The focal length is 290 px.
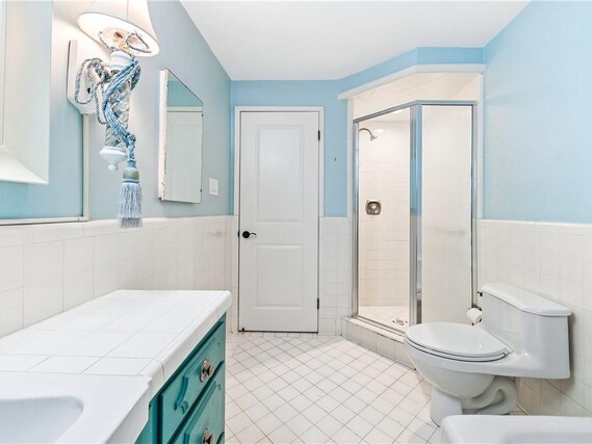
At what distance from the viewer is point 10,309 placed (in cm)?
70

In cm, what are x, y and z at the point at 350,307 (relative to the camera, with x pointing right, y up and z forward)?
(48, -76, 251)

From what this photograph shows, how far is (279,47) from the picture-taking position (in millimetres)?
2068

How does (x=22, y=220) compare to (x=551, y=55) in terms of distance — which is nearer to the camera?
(x=22, y=220)

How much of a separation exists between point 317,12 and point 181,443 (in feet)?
6.79

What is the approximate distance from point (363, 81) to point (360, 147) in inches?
27.2

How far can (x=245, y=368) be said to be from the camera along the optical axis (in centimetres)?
196

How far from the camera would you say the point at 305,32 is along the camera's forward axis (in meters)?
1.88

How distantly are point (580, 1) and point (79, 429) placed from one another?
2136 mm

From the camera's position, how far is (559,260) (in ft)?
4.21

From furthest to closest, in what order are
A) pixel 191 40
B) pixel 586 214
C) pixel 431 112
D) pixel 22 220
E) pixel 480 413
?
pixel 431 112
pixel 191 40
pixel 480 413
pixel 586 214
pixel 22 220

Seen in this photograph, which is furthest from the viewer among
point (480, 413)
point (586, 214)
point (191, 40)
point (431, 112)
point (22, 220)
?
point (431, 112)

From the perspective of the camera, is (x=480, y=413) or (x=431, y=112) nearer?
(x=480, y=413)

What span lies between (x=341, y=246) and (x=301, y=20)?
1.70m

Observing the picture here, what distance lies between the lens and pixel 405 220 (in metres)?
2.99

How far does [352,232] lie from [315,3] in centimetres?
165

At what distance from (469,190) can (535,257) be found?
736 mm

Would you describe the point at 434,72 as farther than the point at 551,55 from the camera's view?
Yes

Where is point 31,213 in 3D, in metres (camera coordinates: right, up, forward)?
(-0.68, 0.02, 0.77)

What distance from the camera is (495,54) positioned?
1829 millimetres

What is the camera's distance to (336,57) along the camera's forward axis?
2.18 m

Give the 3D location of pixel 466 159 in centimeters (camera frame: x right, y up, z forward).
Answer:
(126, 46, 205)

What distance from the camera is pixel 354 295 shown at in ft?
8.29
